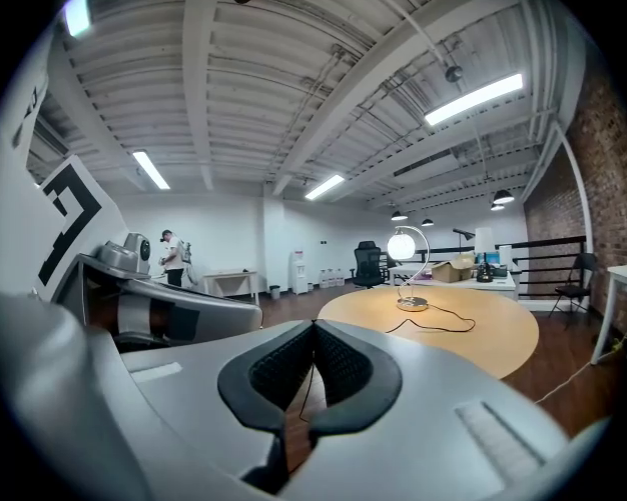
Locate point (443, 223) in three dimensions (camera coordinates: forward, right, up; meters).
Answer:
(4.320, 4.552, 0.927)

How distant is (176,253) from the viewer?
6.760 ft

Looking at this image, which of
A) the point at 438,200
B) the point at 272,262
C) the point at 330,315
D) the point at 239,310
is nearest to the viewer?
the point at 239,310

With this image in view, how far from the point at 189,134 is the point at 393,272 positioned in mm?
3804

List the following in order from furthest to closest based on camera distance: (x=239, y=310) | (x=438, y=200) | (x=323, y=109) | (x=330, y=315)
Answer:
(x=438, y=200), (x=323, y=109), (x=330, y=315), (x=239, y=310)

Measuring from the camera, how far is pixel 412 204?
5095mm

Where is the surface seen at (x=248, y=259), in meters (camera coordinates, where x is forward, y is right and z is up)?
(3.639, -1.626, -0.231)

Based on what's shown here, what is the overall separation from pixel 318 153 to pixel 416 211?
15.322 ft

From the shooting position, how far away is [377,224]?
5.760 meters

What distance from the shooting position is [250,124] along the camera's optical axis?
5.806 ft

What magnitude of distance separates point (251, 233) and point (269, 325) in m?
2.417

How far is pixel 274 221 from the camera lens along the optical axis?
12.329 ft

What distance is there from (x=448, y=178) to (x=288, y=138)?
13.233 feet

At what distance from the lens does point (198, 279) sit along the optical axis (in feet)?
9.950

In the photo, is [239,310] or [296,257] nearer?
[239,310]

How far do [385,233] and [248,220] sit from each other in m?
5.159

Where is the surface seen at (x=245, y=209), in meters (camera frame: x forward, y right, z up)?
(3.615, -1.733, 1.049)

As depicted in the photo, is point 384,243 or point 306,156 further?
point 384,243

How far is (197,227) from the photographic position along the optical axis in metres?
3.049

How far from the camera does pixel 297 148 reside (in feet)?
7.228

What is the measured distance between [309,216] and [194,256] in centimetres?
324.1

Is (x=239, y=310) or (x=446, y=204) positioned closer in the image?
(x=239, y=310)

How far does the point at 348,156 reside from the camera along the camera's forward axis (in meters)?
2.789
